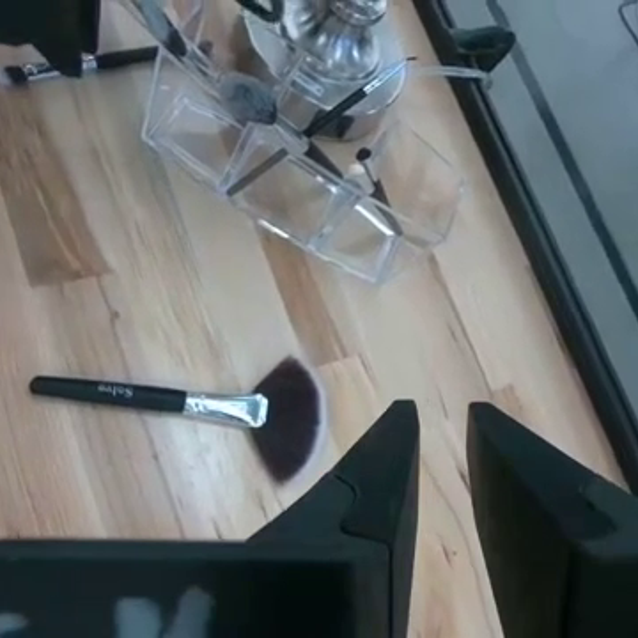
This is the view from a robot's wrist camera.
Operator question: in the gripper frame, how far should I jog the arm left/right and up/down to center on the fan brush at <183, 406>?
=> left: 119 millimetres, down: 94 millimetres
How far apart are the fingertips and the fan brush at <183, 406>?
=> approx. 230 millimetres
